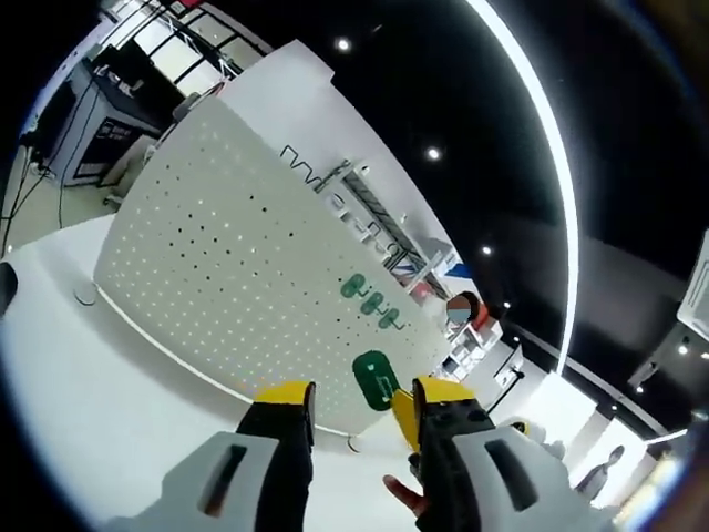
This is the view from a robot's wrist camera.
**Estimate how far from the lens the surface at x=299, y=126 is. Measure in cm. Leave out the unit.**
221.5

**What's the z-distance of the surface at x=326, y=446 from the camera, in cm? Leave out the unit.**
42.4

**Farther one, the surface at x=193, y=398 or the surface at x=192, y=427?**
surface at x=193, y=398

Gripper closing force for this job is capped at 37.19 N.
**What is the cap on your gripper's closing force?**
37.19 N

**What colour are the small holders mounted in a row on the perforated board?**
The small holders on the board are green.

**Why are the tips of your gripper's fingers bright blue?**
The tips of my gripper's fingers are yellow, not blue.

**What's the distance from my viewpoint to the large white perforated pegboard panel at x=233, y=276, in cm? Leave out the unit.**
30.0

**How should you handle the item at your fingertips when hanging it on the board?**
Grip it firmly and move slowly.

